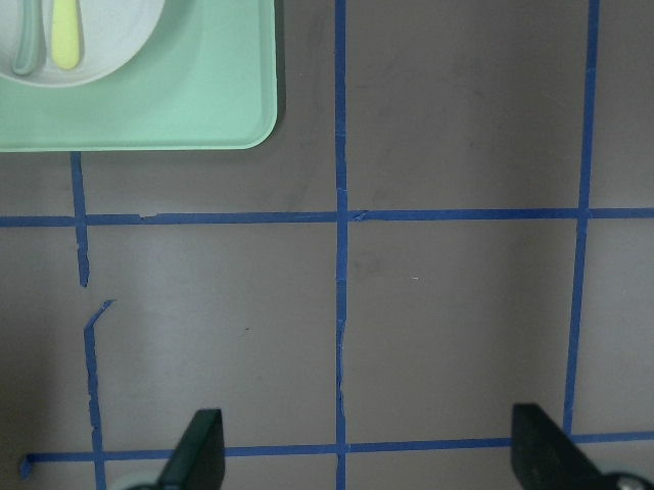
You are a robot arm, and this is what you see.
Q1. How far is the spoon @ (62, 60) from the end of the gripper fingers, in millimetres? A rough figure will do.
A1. That's about 414 mm.

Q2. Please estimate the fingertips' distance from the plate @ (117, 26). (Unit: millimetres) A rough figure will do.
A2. Around 406 mm, I'd say.

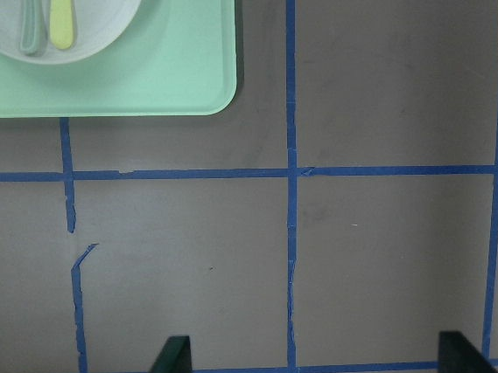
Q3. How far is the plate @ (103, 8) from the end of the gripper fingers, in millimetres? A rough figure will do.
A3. That's about 405 mm.

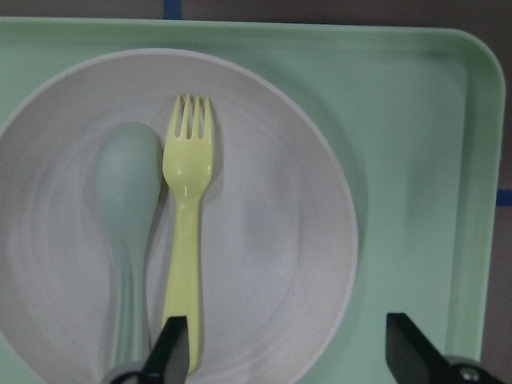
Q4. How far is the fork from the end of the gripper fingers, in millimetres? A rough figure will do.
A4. That's about 97 mm.

